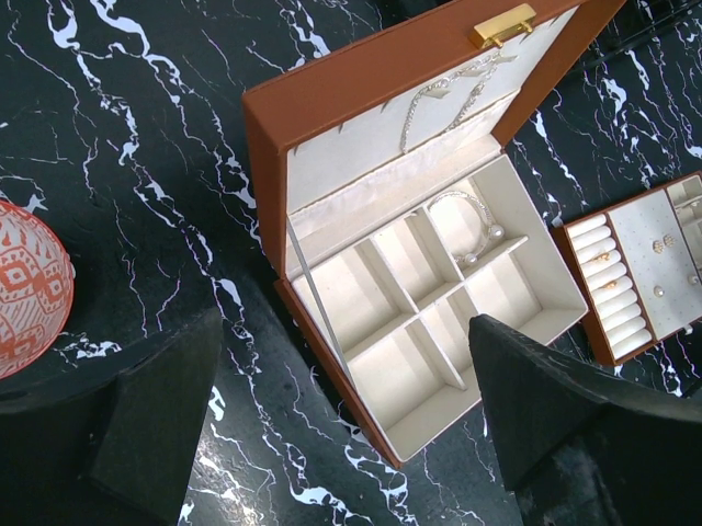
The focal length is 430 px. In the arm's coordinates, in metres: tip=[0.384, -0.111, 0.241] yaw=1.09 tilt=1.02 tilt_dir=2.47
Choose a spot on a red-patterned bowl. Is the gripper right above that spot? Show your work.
Red-patterned bowl: at (35, 263)
Going straight down, the gripper lands at: (269, 320)
Offset right in the picture ≈ -0.172 m
Offset up in the picture ≈ 0.039 m
Picture right, in the arm's axes = (cos(yaw), sin(yaw)) = (cos(1.09), sin(1.09)) = (0.462, 0.887)
Picture up, in the arm's axes = (-sin(yaw), cos(yaw)) = (-0.887, 0.462)
Move = offset right × picture right + offset up × picture up = -0.172 × (0.462, 0.887) + 0.039 × (-0.887, 0.462) = (-0.114, -0.135) m
New position = tip + move = (0.384, -0.111) + (-0.114, -0.135) = (0.270, -0.246) m
Distance to move = √((-0.114)² + (-0.135)²) = 0.177 m
Lined up (within 0.02 m)? 0.177 ≥ 0.02, so no
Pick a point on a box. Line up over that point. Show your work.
Box: at (632, 254)
Going straight down, the gripper lands at: (269, 320)
Offset right in the picture ≈ 0.385 m
Offset up in the picture ≈ 0.075 m
Picture right, in the arm's axes = (cos(yaw), sin(yaw)) = (cos(1.09), sin(1.09)) = (0.462, 0.887)
Picture up, in the arm's axes = (-sin(yaw), cos(yaw)) = (-0.887, 0.462)
Move = offset right × picture right + offset up × picture up = 0.385 × (0.462, 0.887) + 0.075 × (-0.887, 0.462) = (0.111, 0.376) m
New position = tip + move = (0.384, -0.111) + (0.111, 0.376) = (0.495, 0.265) m
Distance to move = √(0.111² + 0.376²) = 0.392 m
Lined up already (within 0.02 m)? 0.392 ≥ 0.02, so no
